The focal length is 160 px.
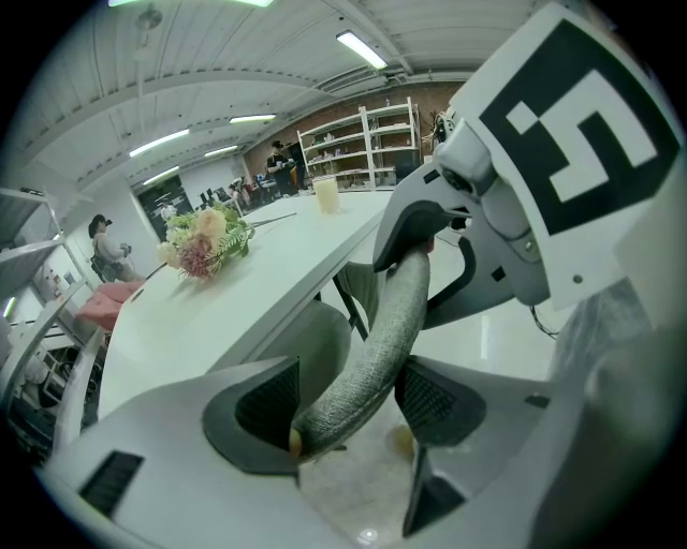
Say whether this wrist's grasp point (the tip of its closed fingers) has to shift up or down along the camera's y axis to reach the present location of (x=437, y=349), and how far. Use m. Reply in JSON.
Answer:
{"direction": "down", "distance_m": 0.358}

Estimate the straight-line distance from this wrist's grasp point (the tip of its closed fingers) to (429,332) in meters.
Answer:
0.96

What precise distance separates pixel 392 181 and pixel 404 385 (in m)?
4.16

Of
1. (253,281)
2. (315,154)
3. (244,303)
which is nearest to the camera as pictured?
(244,303)

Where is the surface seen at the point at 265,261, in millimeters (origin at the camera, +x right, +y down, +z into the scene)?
(-123, -22, 235)

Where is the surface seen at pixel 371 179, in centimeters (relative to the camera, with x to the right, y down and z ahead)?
(62.7, -226.5, 345.6)

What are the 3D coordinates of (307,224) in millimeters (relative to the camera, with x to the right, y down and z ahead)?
(-80, -108, 330)

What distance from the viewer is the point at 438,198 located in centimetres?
9.5

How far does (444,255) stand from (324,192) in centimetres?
148.3

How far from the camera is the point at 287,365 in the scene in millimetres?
74

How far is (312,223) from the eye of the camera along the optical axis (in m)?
0.33

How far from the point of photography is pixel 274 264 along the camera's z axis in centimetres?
22.3

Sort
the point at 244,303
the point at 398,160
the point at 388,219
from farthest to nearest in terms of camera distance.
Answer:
the point at 398,160 → the point at 244,303 → the point at 388,219

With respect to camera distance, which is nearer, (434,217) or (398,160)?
(434,217)

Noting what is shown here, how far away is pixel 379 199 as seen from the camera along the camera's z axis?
0.39 metres

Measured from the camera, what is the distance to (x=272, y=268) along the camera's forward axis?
0.21 meters

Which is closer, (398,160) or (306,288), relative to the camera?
(306,288)

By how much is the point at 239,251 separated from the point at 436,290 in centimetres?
125.2

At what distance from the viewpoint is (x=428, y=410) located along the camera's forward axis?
0.05 meters

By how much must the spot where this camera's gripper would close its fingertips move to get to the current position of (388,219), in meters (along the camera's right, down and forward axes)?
(0.030, -0.103, 0.027)

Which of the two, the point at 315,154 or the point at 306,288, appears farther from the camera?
the point at 315,154

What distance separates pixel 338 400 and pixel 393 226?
0.13 m

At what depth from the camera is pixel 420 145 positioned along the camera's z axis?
266.4cm

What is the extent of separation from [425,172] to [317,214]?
31.2cm

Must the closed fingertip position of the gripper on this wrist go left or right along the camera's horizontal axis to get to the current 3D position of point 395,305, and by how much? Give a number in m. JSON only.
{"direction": "right", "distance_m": 0.023}

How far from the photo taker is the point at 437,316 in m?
0.11

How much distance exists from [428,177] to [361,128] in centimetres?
438.4
